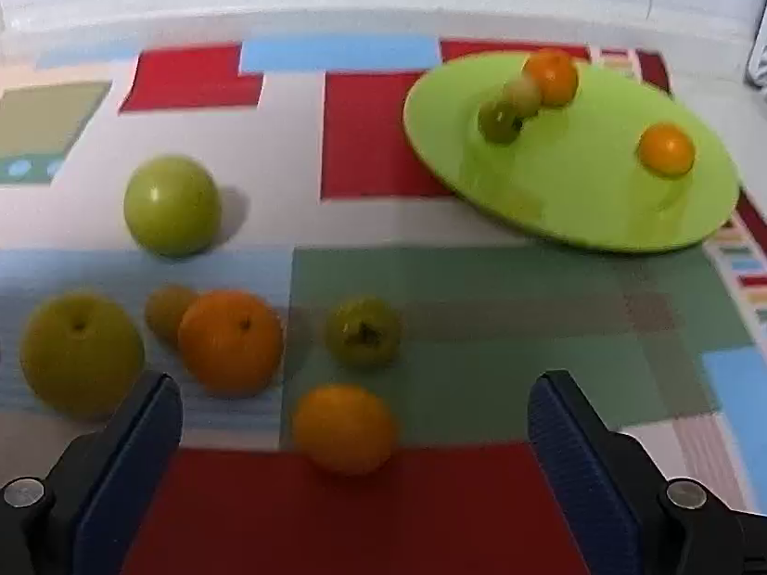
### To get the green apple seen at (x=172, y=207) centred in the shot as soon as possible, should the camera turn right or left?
Left

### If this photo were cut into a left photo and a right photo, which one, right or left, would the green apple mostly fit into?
Left

